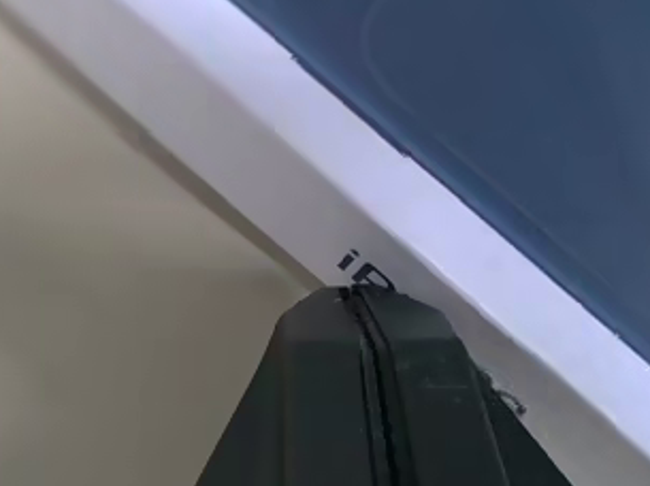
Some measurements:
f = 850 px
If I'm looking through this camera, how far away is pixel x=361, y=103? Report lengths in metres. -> 0.090 metres
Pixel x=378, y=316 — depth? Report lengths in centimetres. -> 8.3 centimetres
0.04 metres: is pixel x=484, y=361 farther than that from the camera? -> Yes
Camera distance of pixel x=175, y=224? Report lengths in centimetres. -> 11.2 centimetres
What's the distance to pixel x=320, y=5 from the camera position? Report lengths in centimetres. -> 9.2 centimetres
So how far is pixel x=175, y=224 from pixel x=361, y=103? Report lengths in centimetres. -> 3.5 centimetres
